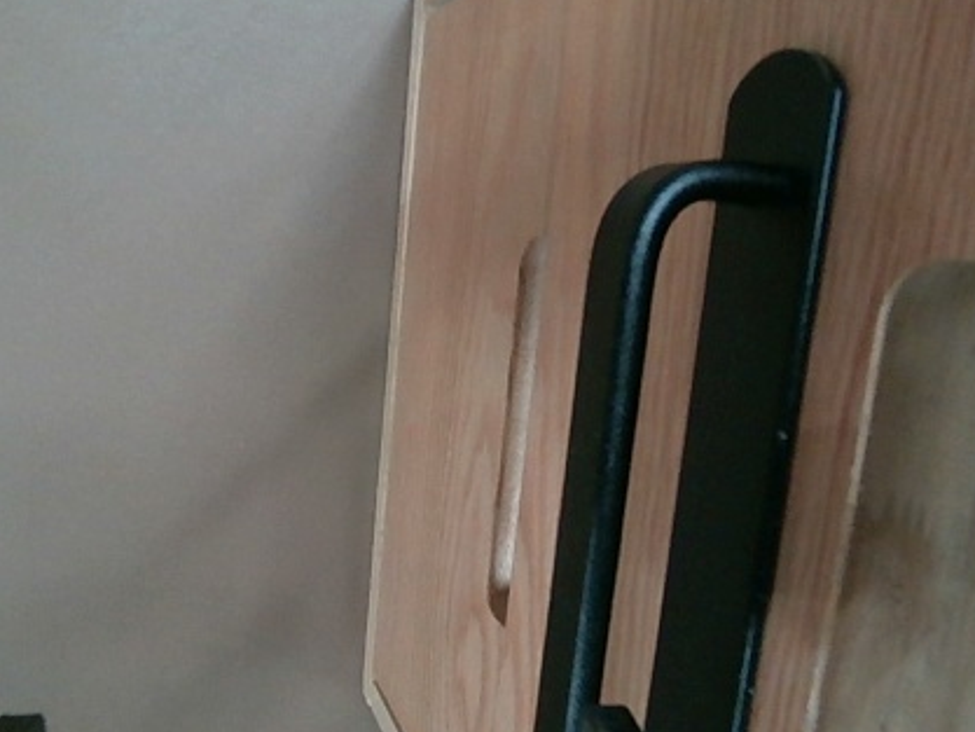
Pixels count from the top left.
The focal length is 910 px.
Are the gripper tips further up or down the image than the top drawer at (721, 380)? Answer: Down.
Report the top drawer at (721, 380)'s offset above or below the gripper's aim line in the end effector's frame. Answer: 2.1 inches up.
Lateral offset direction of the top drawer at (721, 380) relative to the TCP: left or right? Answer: Right.
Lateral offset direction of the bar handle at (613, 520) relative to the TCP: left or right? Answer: Right.
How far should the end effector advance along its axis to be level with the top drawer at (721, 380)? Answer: ~0.7 inches.
